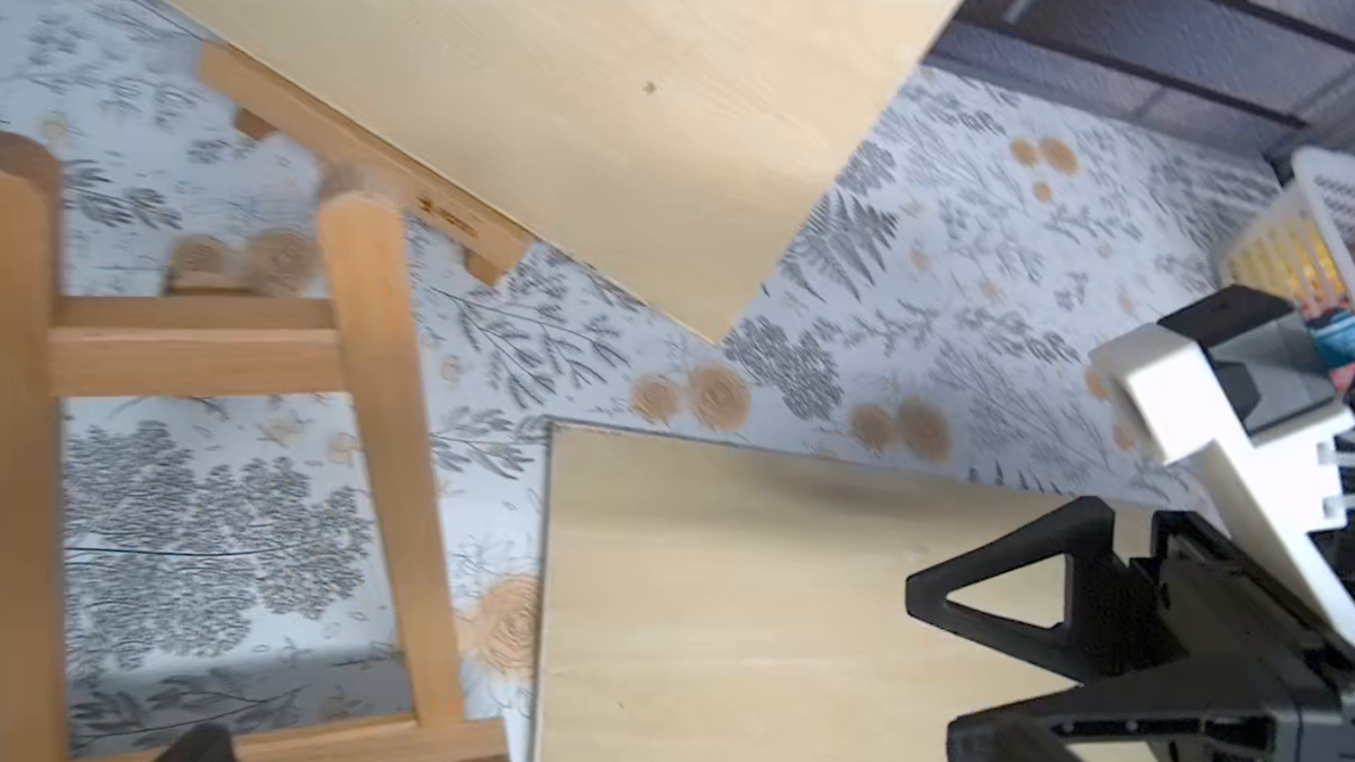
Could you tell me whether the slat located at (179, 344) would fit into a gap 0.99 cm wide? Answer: No.
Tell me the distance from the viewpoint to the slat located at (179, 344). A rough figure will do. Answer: Estimated at 18 cm.
